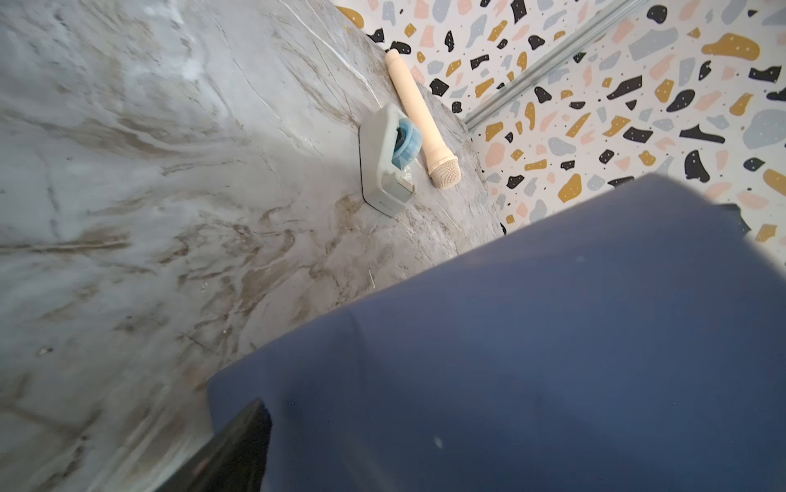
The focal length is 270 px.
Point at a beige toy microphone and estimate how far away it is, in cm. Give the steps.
Pixel: (440, 159)
Edges: (398, 53), (451, 187)
Size in pixels = sqrt((451 - 398)**2 + (187 - 53)**2) = 144 px
Physical size ~ 23.0 cm
Distance from the camera = focal length * physical size / size in pixels = 270 * 23.0 / 144 = 43.1 cm
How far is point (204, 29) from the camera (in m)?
0.23
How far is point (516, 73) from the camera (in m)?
0.68
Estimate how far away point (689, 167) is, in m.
0.53
